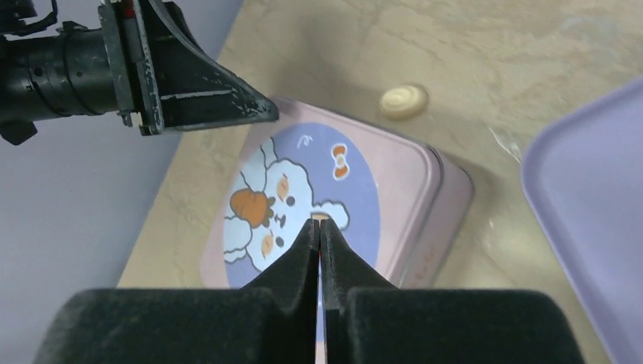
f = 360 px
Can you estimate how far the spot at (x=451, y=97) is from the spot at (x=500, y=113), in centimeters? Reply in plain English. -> The segment joining the spot at (x=500, y=113) and the spot at (x=451, y=97) has a length of 3.8cm.
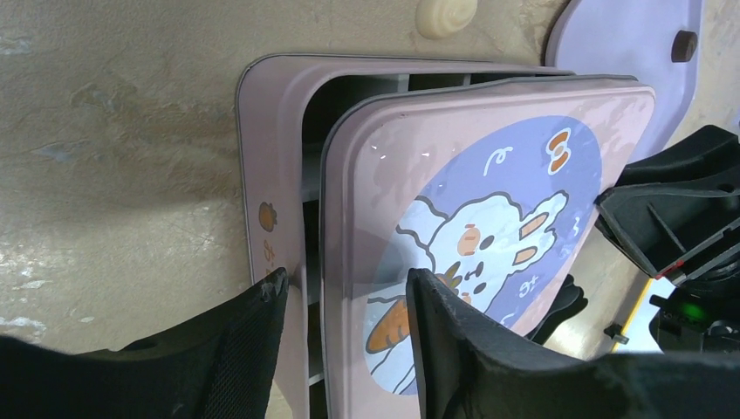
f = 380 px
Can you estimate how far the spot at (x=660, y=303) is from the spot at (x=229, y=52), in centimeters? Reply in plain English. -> The segment joining the spot at (x=229, y=52) and the spot at (x=660, y=303) has a length of 40.3cm.
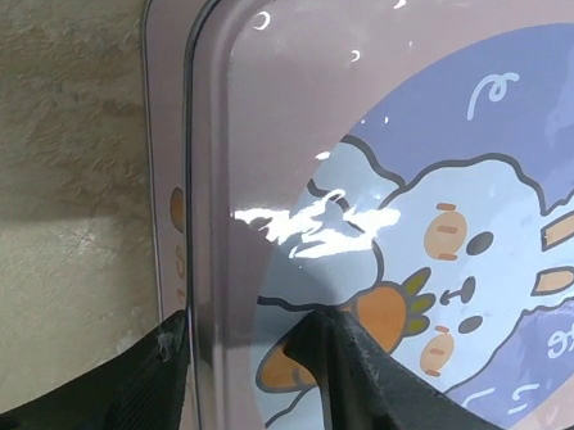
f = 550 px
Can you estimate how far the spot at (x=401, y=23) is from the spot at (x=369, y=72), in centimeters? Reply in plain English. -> The segment joining the spot at (x=369, y=72) and the spot at (x=401, y=23) has a length of 1.2cm.
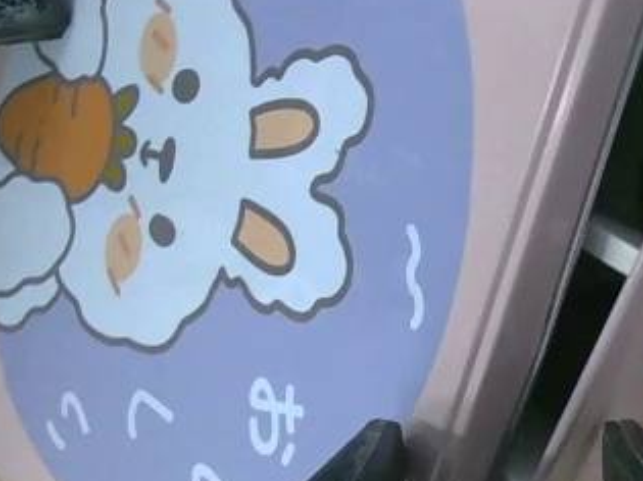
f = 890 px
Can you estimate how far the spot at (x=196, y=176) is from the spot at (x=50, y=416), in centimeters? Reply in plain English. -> The segment joining the spot at (x=50, y=416) and the spot at (x=196, y=176) has a length of 7.5cm.
